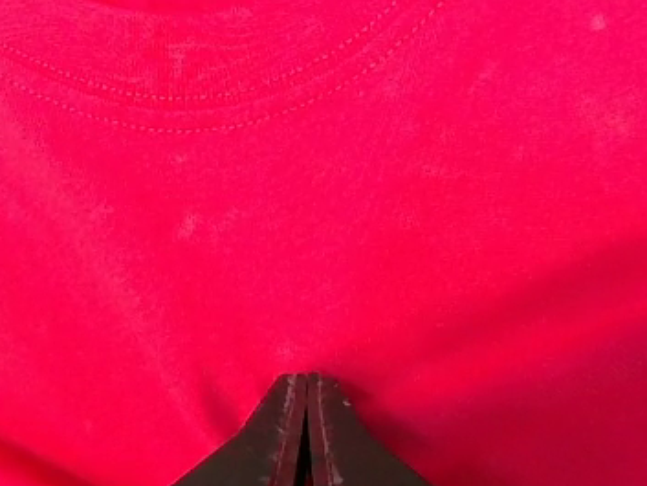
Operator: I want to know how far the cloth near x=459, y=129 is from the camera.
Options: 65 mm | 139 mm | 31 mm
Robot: 139 mm
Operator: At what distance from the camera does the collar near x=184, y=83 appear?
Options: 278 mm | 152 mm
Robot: 152 mm
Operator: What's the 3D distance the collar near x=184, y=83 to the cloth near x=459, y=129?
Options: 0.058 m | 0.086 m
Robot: 0.058 m
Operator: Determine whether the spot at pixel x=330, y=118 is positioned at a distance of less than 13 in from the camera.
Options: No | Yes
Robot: Yes
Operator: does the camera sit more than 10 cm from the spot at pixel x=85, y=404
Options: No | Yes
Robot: Yes
